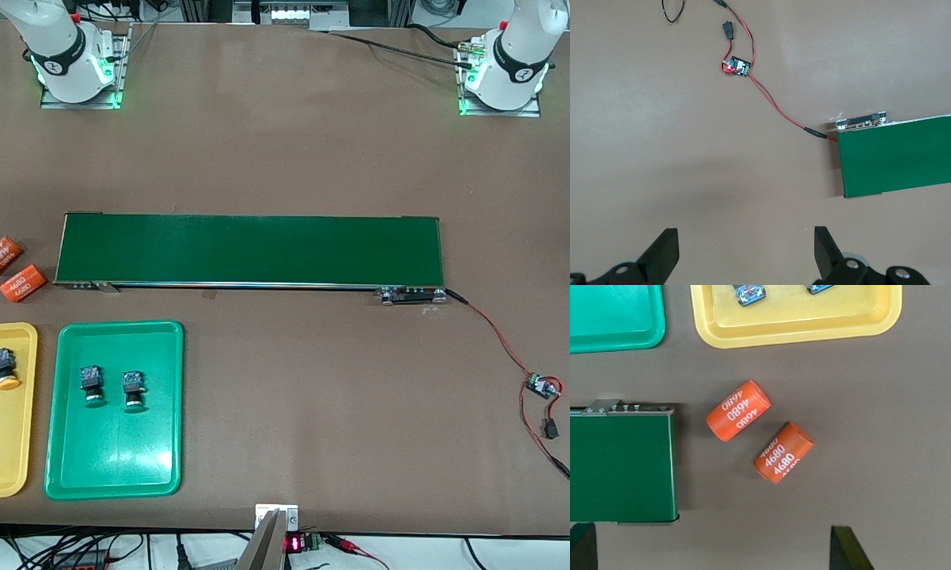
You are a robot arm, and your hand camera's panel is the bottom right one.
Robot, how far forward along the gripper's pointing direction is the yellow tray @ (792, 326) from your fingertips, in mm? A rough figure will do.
384 millimetres

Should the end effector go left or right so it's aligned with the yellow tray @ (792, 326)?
Right

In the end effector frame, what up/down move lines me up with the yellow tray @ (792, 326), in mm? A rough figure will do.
Up: 102 millimetres

